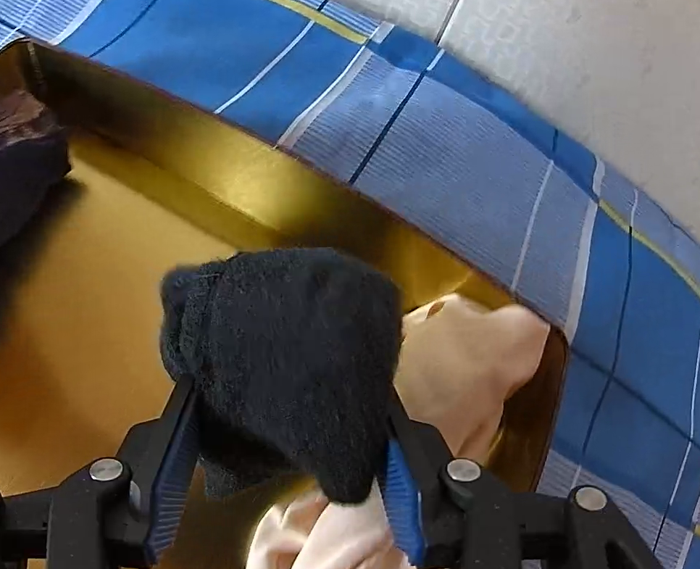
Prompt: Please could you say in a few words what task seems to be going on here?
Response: Picking up or placing fabric items

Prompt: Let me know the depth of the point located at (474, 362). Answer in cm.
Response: 15.8 cm

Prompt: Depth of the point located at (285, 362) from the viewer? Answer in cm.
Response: 9.8 cm

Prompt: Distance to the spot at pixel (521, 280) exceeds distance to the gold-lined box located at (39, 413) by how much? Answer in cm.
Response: 8.2 cm

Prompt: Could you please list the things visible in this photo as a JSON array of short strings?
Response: ["gripper jaws", "black fabric bundle", "pale peach fabric", "gold-coloured tray", "dark item at the left edge", "blue checked cloth", "pale tiled surface"]

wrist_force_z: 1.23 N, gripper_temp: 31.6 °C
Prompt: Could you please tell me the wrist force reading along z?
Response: 1.23 N

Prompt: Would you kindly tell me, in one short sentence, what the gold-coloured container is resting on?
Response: The gold-coloured container is resting on a blue checked cloth.

